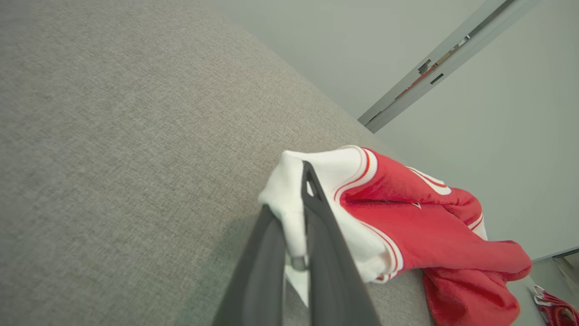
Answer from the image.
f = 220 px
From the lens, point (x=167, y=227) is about 119 mm away.
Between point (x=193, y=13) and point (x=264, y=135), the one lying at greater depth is point (x=193, y=13).
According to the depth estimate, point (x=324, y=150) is 245 mm from the camera.
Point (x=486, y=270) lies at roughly 200 mm from the camera.
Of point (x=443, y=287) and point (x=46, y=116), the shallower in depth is point (x=46, y=116).
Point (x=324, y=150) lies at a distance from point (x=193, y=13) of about 239 mm.
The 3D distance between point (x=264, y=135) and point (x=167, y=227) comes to 112 mm.
